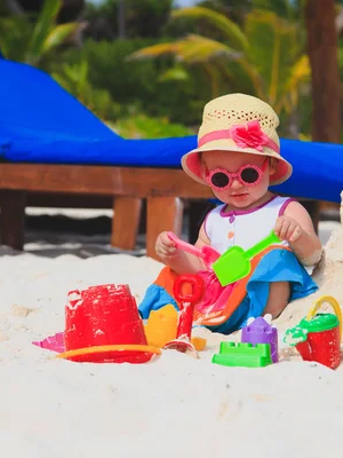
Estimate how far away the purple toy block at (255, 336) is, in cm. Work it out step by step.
Endpoints: (249, 319), (276, 362)
Actual size ≈ 12.9 cm
Size in the image = √((276 − 249)² + (362 − 319)²) = 51 px
Focal length ≈ 860 px
Depth = focal length × actual size / size in the image = 860 × 12.9 / 51 = 217.5 cm
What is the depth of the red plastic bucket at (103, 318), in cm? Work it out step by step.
Endpoints: (65, 351), (153, 351)
Actual size ≈ 22.6 cm
Size in the image = 153 − 65 = 88 px
Depth = focal length × actual size / size in the image = 860 × 22.6 / 88 = 220.9 cm
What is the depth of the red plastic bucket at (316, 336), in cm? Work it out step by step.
Endpoints: (330, 295), (330, 368)
Actual size ≈ 18.5 cm
Size in the image = 368 − 295 = 73 px
Depth = focal length × actual size / size in the image = 860 × 18.5 / 73 = 217.9 cm
